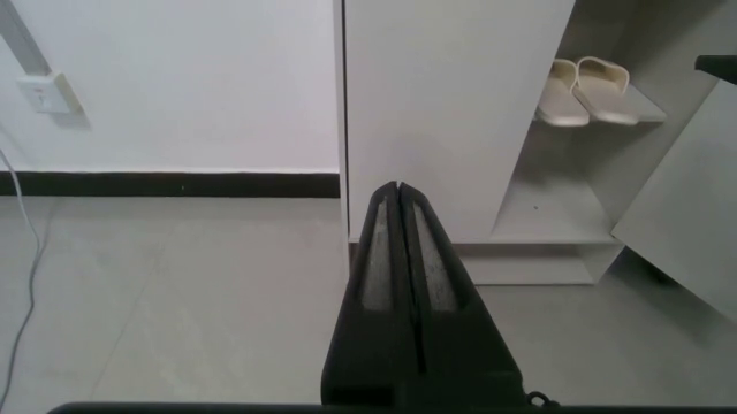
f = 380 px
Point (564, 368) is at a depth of 59 centimeters.
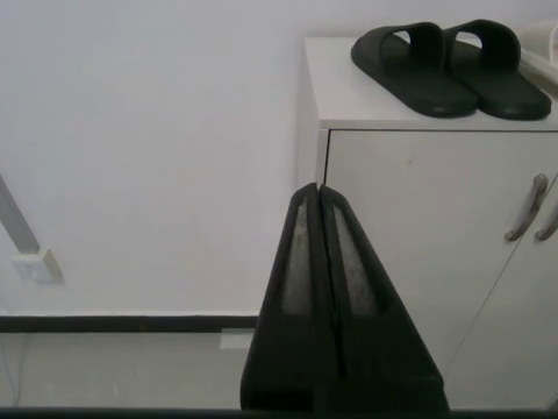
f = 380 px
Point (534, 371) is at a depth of 60 centimeters.
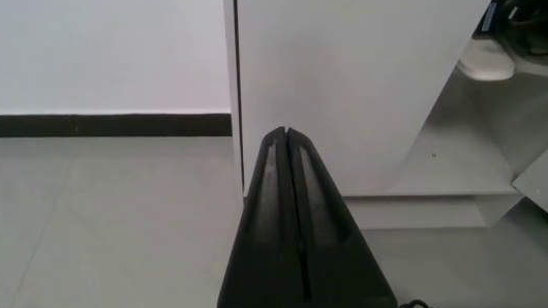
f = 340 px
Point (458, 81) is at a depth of 66 centimeters.
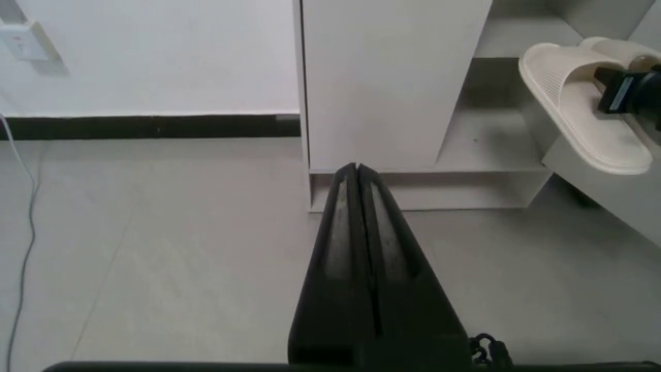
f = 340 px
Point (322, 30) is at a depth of 40 centimeters.
